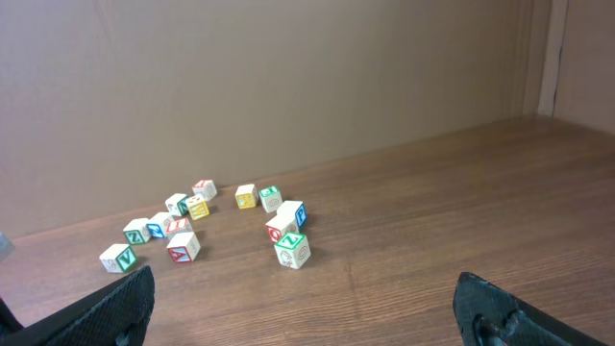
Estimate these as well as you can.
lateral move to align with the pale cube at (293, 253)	Left by 14 mm.
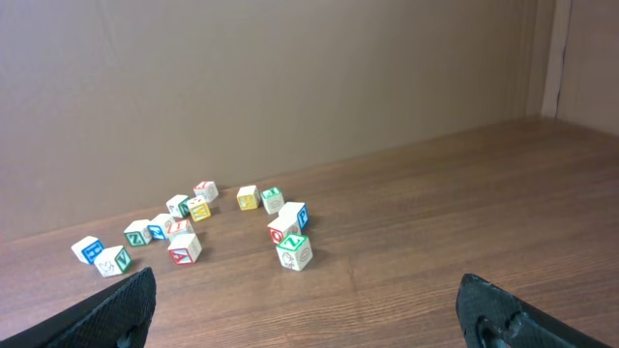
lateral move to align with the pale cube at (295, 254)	Left by 14 mm.
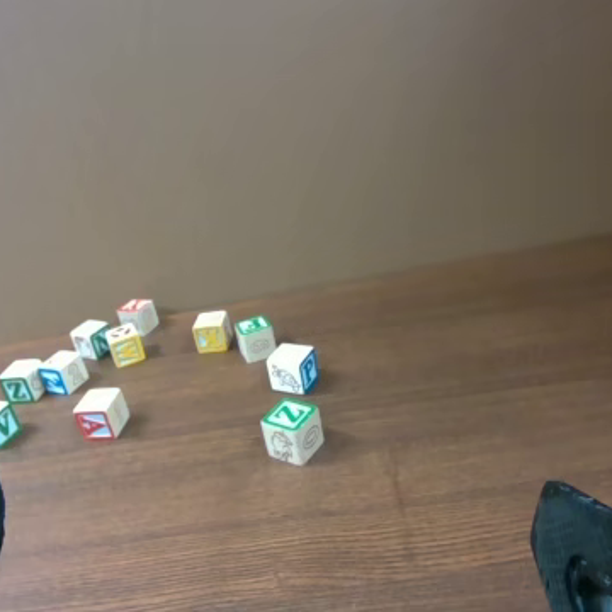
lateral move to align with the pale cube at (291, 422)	Right by 14 mm.
